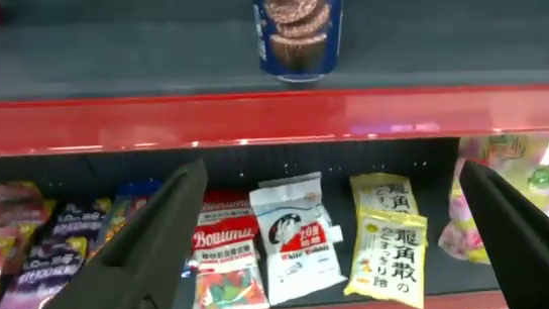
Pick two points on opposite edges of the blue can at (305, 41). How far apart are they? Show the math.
True size ~ 6.1 cm
Endpoints: (258, 41), (339, 41)
Size in the image = 339 - 258 = 81 px
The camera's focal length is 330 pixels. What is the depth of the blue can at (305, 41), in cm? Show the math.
Distance = focal length * true size / size in the image = 330 * 6.1 / 81 = 24.9 cm
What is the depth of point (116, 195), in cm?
71.8
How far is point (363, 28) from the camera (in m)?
0.33
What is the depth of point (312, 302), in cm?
56.2
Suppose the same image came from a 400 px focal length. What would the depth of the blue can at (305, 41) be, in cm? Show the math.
Distance = focal length * true size / size in the image = 400 * 6.1 / 81 = 30.1 cm
